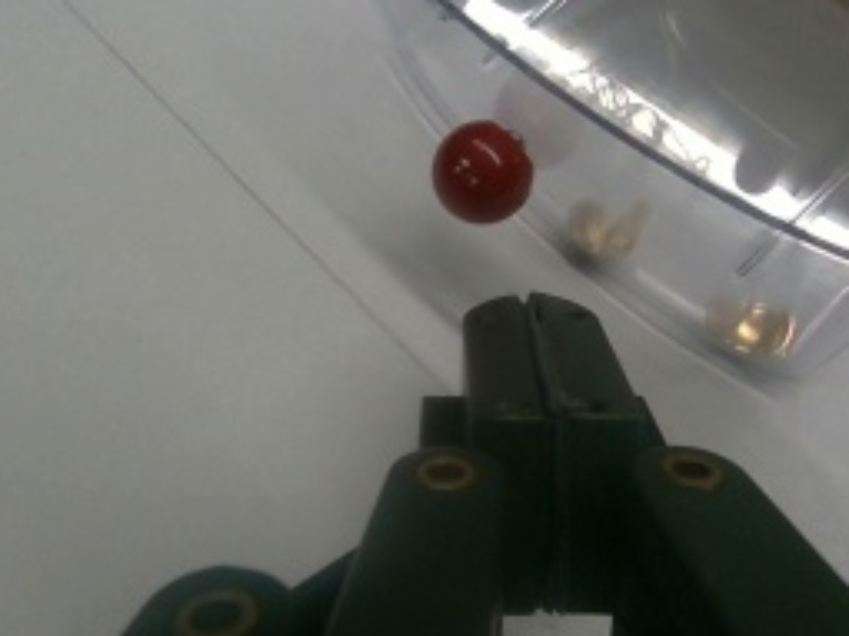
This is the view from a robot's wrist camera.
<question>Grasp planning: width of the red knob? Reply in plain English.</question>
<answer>I'd put it at 1.7 centimeters.</answer>
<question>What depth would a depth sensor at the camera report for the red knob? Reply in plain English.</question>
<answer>I'd say 11.8 centimeters.</answer>
